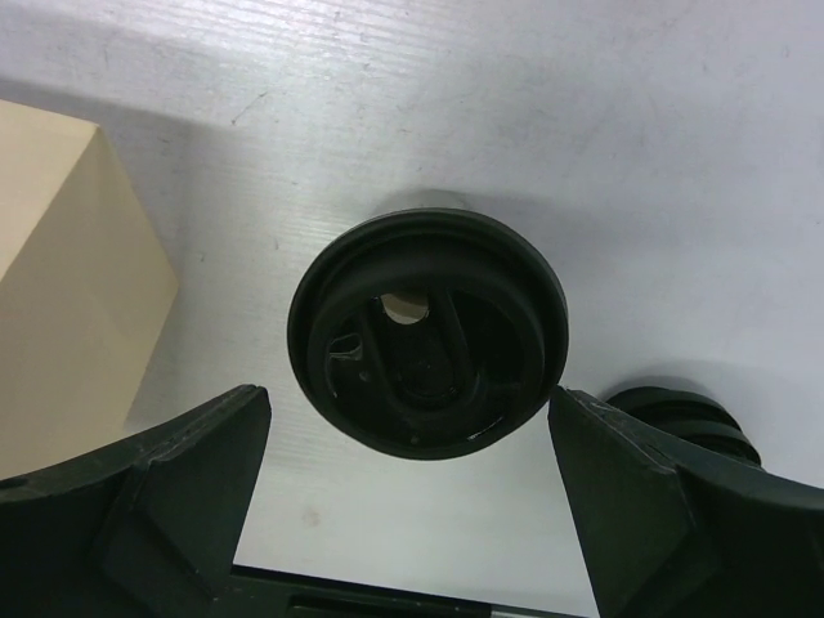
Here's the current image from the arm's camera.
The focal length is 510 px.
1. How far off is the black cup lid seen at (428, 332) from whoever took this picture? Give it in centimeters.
15.0 cm.
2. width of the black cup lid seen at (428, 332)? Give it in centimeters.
8.5 cm.
